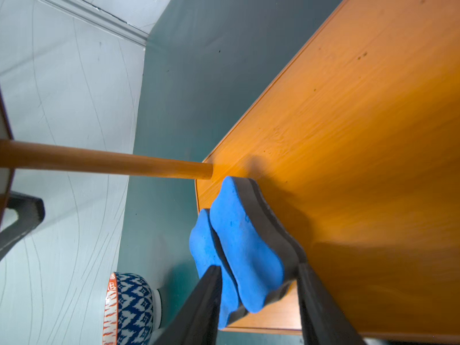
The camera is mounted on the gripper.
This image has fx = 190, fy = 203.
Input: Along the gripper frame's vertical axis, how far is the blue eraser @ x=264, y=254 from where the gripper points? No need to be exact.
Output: 1 centimetre up
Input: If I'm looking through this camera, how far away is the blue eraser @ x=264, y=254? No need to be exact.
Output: 10 centimetres
